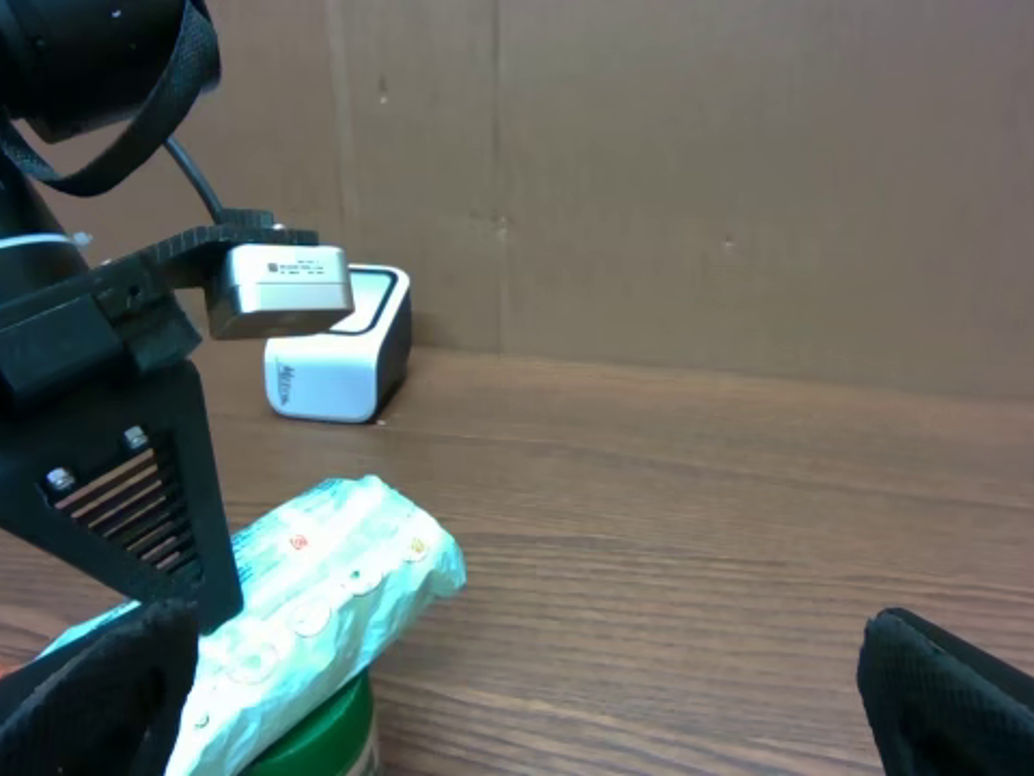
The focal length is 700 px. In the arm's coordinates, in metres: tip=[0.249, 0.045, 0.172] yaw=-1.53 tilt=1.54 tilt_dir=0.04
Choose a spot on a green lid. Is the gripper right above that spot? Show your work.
Green lid: pixel (337, 740)
Where the gripper would land: below the picture
Offset right in the picture ≈ -0.054 m
Offset up in the picture ≈ 0.059 m
Picture right, in the arm's axes = (cos(yaw), sin(yaw)) = (cos(-1.53), sin(-1.53)) = (0.041, -0.999)
Picture up, in the arm's axes = (-sin(yaw), cos(yaw)) = (0.999, 0.041)
Move = offset right × picture right + offset up × picture up = -0.054 × (0.041, -0.999) + 0.059 × (0.999, 0.041) = (0.057, 0.056) m
Target = tip + move = (0.249, 0.045) + (0.057, 0.056) = (0.306, 0.101) m
Distance to move = √(0.057² + 0.056²) = 0.080 m
Lined up (within 0.02 m)? 0.080 ≥ 0.02, so no
